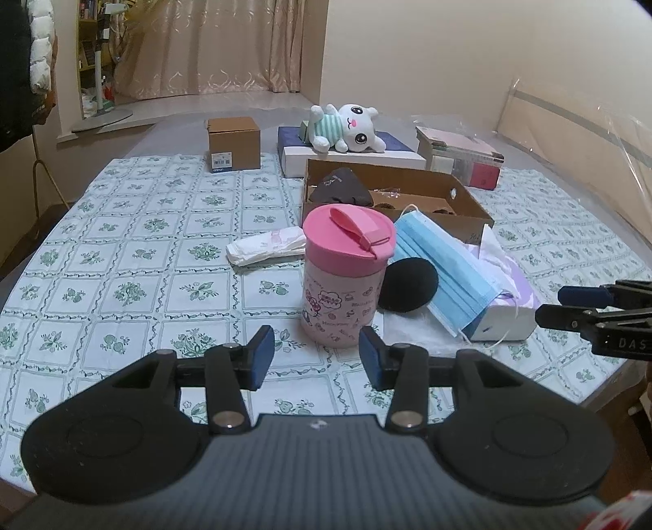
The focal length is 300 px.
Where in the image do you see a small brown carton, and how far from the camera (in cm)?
[234,142], 65.8 cm

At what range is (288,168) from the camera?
67.4 cm

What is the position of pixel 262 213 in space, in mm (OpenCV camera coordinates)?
(-101, -83, 548)

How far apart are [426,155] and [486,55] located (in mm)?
1301

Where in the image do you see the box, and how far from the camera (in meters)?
[468, 206], 0.564 meters

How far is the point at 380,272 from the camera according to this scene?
28.8 cm

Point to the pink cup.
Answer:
(346, 281)

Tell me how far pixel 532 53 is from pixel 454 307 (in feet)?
6.636

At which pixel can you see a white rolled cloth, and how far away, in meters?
(267, 248), 0.426 meters

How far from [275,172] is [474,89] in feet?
5.066

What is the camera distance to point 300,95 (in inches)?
71.37

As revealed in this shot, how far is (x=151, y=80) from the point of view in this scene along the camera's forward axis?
168.5cm

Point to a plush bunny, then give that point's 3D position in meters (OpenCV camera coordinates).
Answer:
(346,128), at (0.068, -0.302, 0.660)

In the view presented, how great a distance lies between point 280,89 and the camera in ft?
6.285

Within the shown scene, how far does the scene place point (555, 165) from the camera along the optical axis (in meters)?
1.249

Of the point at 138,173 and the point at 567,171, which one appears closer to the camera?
the point at 138,173

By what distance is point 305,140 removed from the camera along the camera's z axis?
0.733 meters

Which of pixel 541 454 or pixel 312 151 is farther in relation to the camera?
pixel 312 151

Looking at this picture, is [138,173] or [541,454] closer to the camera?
[541,454]

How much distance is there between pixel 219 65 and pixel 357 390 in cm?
222.2

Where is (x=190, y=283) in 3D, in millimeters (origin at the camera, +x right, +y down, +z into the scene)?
(-172, 33, 387)

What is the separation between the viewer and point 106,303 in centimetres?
33.5
